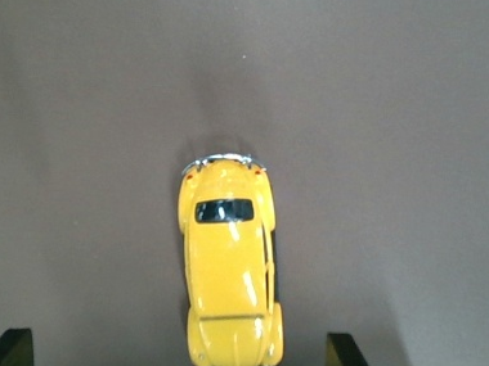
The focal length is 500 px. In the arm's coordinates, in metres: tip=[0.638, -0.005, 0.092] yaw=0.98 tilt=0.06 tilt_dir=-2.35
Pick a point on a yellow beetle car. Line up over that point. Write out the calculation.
Yellow beetle car: pixel (227, 199)
Going straight down, the gripper lands at: (200, 277)
Error right in the image ≈ 0.012 m
Error up in the image ≈ 0.036 m
Image right, in the arm's axes = (cos(yaw), sin(yaw)) = (cos(0.98), sin(0.98)) = (0.557, 0.830)
Image up, in the arm's axes = (-sin(yaw), cos(yaw)) = (-0.830, 0.557)
Move = error right × image right + error up × image up = 0.012 × (0.557, 0.830) + 0.036 × (-0.830, 0.557) = (-0.023, 0.030) m
Target = tip + move = (0.638, -0.005) + (-0.023, 0.030) = (0.615, 0.025) m
Length of the move = √((-0.023)² + 0.030²) = 0.038 m
Lined up before the move (within 0.02 m)? 0.038 ≥ 0.02, so no
